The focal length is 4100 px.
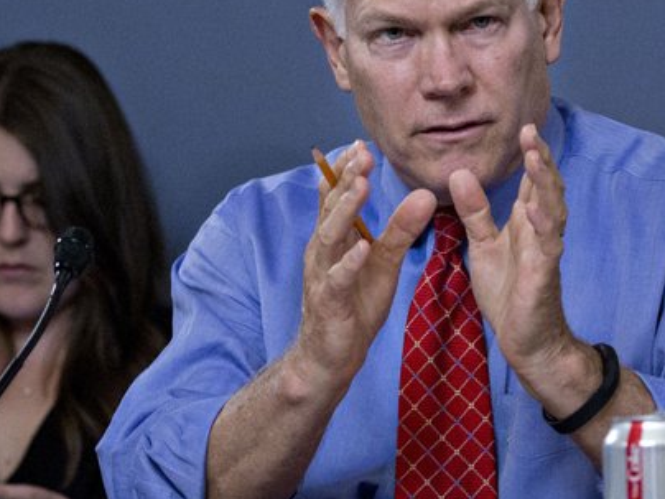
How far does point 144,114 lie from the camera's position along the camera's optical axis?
20.8 ft

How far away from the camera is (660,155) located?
498 centimetres

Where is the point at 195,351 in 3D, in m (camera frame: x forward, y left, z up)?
(4.81, 0.16, -0.12)

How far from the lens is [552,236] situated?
4.23 meters

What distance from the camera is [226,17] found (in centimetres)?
635

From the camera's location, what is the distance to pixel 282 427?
430 centimetres

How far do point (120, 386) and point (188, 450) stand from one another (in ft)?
4.78

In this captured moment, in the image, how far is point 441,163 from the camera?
4.73 m

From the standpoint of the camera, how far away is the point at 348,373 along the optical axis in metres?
4.30

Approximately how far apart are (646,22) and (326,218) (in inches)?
75.6

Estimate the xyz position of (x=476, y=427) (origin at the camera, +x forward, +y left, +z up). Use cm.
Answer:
(446, -16, -19)

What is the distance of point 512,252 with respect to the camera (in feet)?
14.1

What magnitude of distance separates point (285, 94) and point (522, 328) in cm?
221

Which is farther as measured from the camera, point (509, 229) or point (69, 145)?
point (69, 145)

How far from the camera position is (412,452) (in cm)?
442

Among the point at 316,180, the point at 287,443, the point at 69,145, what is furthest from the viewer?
the point at 69,145

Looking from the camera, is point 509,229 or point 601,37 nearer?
point 509,229

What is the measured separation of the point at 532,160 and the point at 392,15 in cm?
64

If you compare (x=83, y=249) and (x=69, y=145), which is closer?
(x=83, y=249)

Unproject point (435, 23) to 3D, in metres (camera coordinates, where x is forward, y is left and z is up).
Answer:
(4.80, -0.12, 0.26)

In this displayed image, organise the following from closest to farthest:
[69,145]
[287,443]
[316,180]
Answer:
1. [287,443]
2. [316,180]
3. [69,145]

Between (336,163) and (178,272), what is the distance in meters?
0.65

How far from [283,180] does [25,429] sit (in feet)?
3.18
